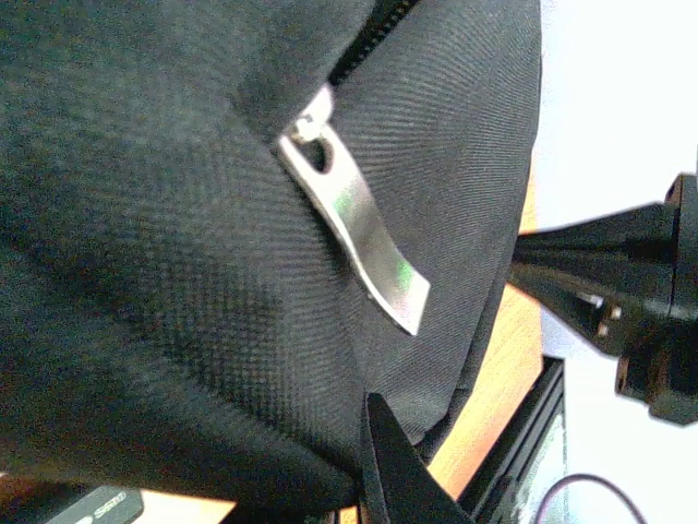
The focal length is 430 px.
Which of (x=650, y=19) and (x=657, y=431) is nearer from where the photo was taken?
(x=650, y=19)

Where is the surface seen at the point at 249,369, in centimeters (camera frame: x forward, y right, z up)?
(6.6, -1.5, -1.6)

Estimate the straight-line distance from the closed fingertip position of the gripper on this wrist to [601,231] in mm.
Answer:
154

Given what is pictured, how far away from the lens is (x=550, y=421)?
20.28 inches

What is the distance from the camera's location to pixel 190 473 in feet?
0.218

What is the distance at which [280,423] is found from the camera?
0.071 m

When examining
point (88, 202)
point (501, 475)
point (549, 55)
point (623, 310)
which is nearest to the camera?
point (88, 202)

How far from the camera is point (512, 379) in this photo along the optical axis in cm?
40.7

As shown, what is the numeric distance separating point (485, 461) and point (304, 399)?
14.15 inches

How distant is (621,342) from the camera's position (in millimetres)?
194

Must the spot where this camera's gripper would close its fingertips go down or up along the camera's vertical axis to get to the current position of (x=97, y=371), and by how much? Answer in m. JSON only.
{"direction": "up", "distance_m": 0.020}

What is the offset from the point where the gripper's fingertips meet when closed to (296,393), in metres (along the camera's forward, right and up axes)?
(-0.023, -0.009, 0.013)

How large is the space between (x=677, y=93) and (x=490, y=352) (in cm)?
32.1

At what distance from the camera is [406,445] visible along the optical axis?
0.225ft

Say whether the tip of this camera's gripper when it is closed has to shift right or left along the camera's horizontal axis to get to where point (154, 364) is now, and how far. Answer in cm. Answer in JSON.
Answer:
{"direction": "left", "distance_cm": 2.7}

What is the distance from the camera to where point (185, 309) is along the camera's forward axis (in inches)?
2.34

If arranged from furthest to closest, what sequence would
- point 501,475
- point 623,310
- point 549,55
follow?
point 549,55 > point 501,475 > point 623,310

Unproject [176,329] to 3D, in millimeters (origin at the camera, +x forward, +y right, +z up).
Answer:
(60, -24, -9)

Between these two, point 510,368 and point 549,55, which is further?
point 549,55

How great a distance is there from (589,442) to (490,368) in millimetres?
321

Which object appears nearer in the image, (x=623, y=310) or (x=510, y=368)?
(x=623, y=310)

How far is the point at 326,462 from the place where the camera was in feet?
0.251

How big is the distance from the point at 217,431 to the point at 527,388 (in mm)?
451

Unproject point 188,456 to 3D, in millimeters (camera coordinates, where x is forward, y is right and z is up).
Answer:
(65, -24, -29)

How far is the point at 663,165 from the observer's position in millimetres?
435

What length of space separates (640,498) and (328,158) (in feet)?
2.258

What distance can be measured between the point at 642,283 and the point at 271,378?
0.535 ft
